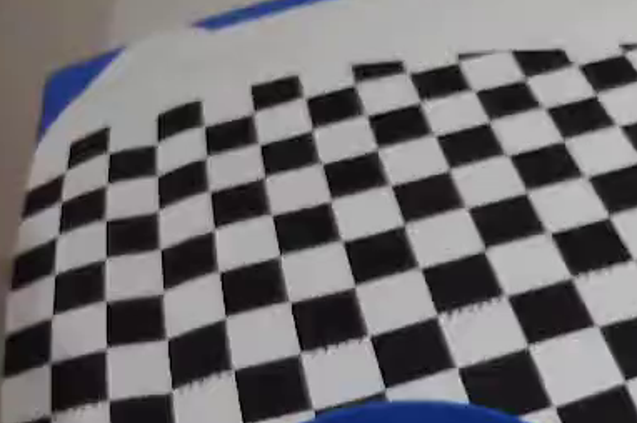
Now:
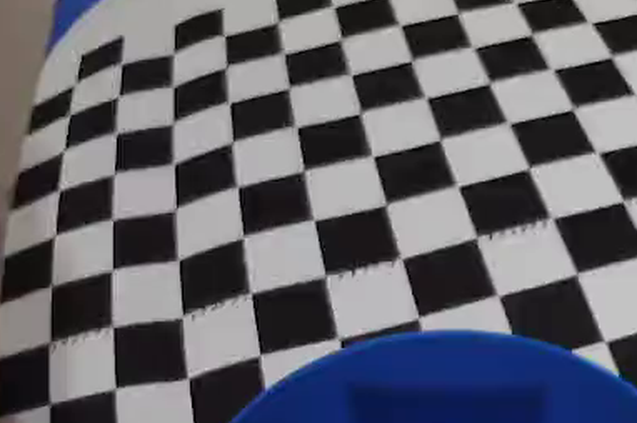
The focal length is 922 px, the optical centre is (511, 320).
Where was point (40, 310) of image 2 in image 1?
[41, 385]
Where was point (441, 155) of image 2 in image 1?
[404, 240]
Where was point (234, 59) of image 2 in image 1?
[213, 149]
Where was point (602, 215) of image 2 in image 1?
[552, 291]
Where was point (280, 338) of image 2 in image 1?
[260, 410]
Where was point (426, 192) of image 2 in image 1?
[390, 274]
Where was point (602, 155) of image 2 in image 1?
[553, 235]
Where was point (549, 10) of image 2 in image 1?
[506, 97]
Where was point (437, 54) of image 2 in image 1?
[401, 142]
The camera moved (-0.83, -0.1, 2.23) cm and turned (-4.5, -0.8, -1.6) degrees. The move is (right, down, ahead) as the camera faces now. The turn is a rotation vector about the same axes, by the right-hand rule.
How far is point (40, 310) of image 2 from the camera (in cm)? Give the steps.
Match in image 1: (41, 385)
Lens distortion: too large to triangulate
Depth by eye ≈ 23.4 cm
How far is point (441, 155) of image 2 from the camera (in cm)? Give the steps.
Match in image 1: (404, 240)
Lens distortion: small
Corrected for the turn = (404, 240) rotated by (4.5, 0.8, 1.6) degrees = (419, 164)
Parallax in x = 419 - 441 = -22 px
Pixels from centre = 419 - 511 = -92 px
Depth = (focal length * move right - pixels from centre * move ahead) / parallax = (922 * (-0.83) - (-92) * 2.23) / (-22) = (-765.26 - (-205.16)) / (-22) = -560.1 / (-22) = 25.5 cm
